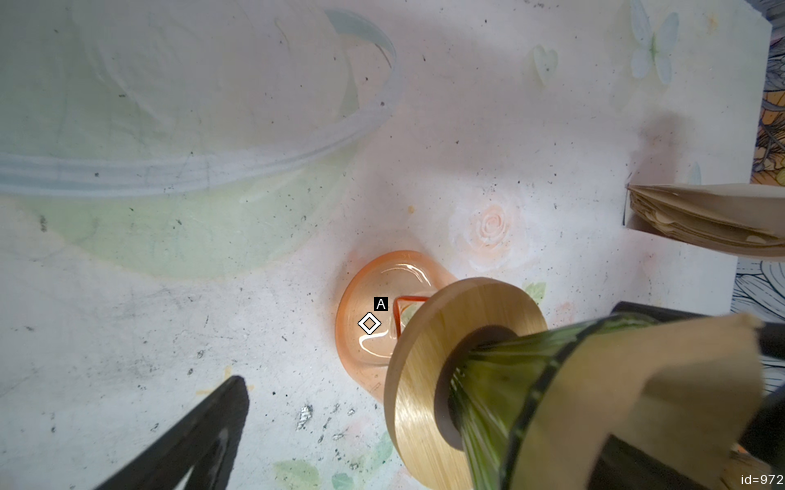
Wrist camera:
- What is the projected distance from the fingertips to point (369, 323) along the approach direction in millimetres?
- 102 mm.
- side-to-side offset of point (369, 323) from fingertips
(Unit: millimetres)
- Left: 8 mm.
